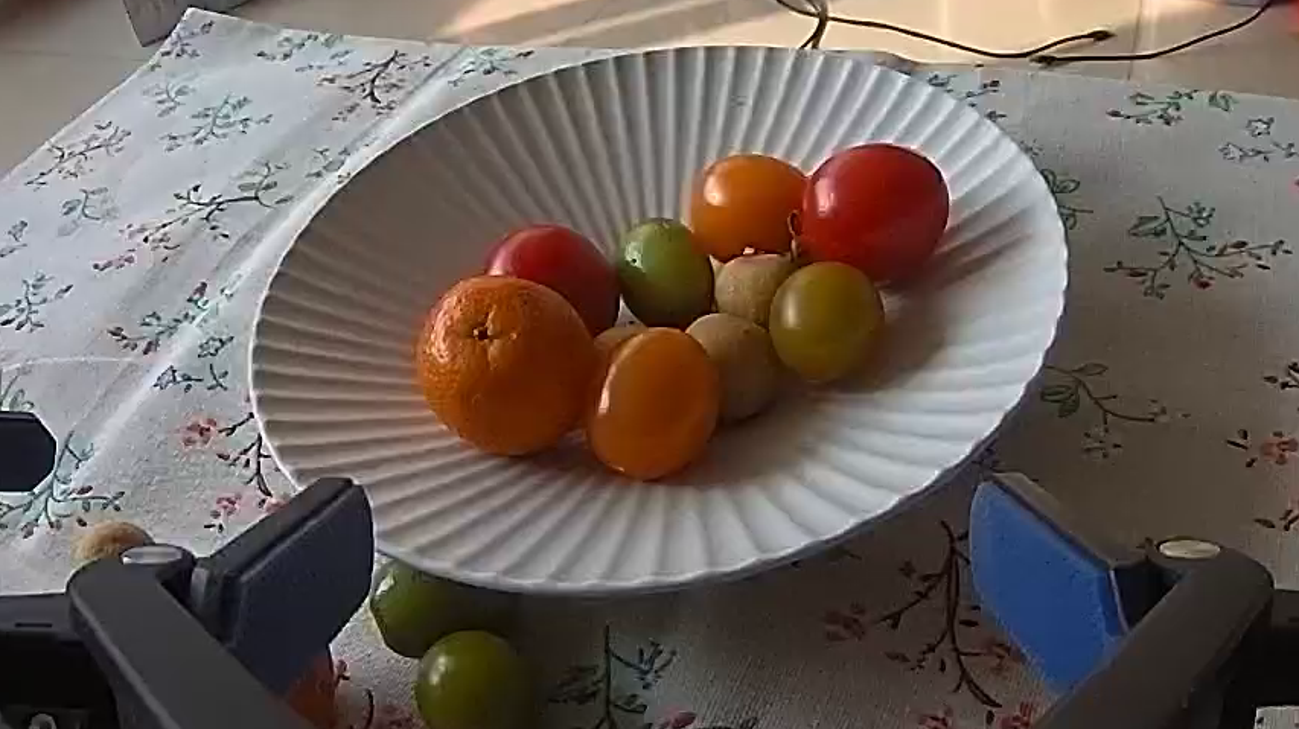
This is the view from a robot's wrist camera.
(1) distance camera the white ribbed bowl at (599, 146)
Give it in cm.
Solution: Around 34.9 centimeters.
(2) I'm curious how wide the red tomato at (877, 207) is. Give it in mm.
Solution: Best guess: 34 millimeters.
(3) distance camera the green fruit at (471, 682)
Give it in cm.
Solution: Approximately 21.2 centimeters.
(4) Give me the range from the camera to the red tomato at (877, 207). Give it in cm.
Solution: Estimated at 27.0 centimeters.
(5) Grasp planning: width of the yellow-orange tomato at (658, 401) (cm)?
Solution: Approximately 2.6 centimeters.
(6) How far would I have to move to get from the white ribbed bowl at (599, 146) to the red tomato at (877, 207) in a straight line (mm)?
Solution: The distance is about 109 millimeters.
